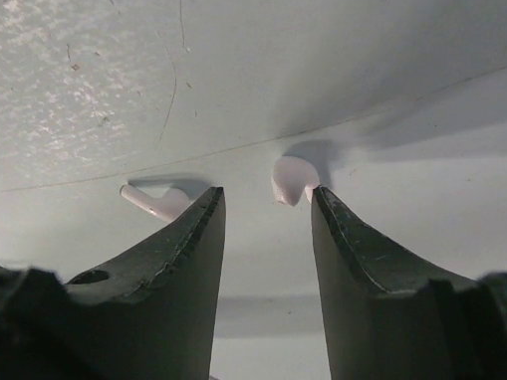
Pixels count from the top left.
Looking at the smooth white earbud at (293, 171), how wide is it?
1.8 centimetres
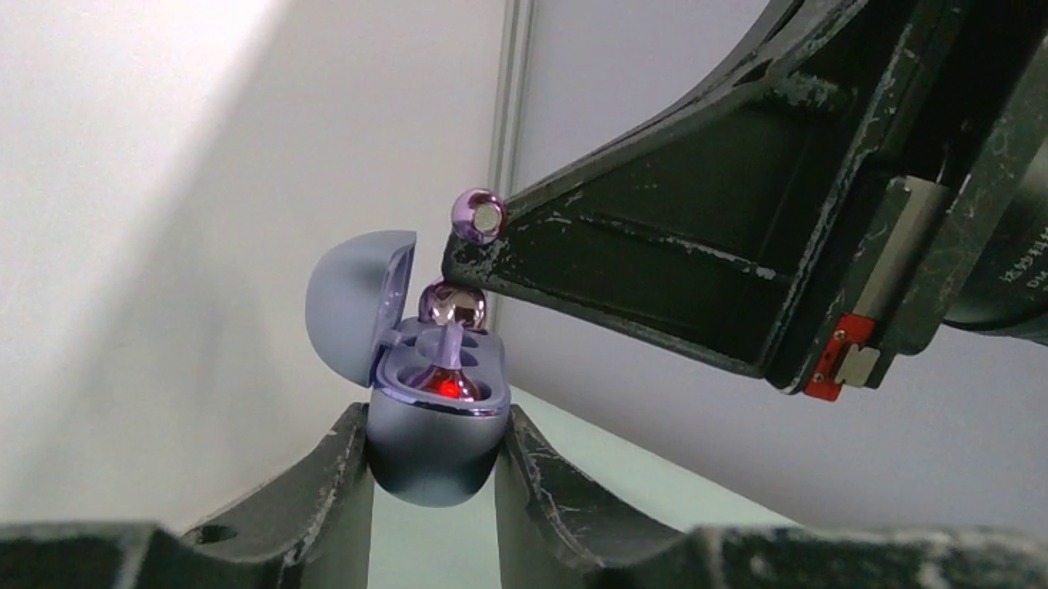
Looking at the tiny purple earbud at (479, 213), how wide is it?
1.3 centimetres
